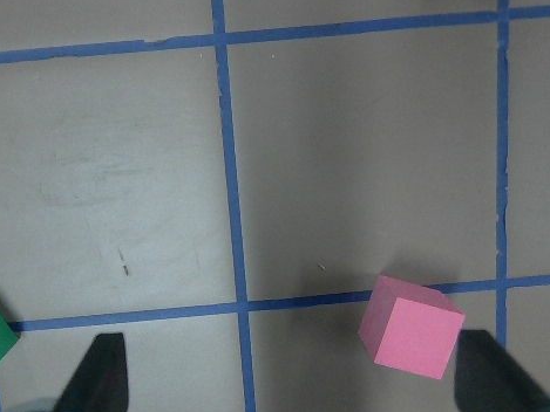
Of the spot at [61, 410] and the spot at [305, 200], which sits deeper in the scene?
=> The spot at [305, 200]
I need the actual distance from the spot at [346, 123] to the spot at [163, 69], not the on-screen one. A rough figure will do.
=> Approx. 0.16 metres
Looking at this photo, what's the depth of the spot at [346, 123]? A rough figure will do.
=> Approx. 0.48 metres
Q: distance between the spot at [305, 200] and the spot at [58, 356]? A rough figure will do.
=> Approx. 0.27 metres
